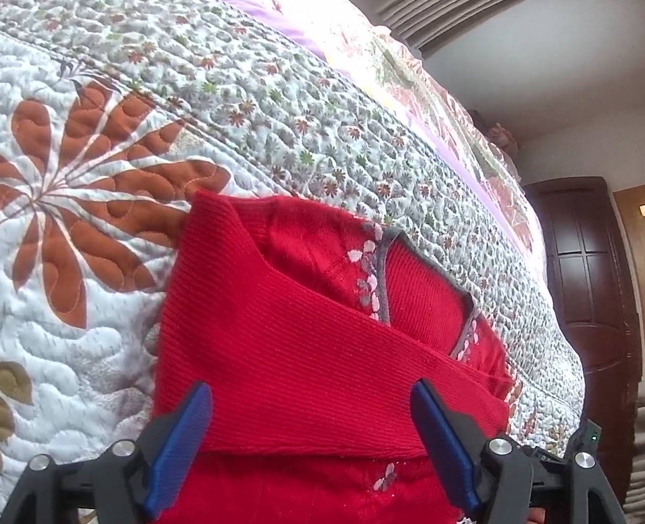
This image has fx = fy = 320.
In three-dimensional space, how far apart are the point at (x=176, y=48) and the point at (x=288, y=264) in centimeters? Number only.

20

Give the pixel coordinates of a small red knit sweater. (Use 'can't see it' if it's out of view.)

(x=311, y=355)

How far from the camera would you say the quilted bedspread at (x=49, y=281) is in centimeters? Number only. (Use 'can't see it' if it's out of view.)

13

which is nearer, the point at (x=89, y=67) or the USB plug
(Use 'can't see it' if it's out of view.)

can't see it

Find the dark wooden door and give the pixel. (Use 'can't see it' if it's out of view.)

(x=584, y=276)

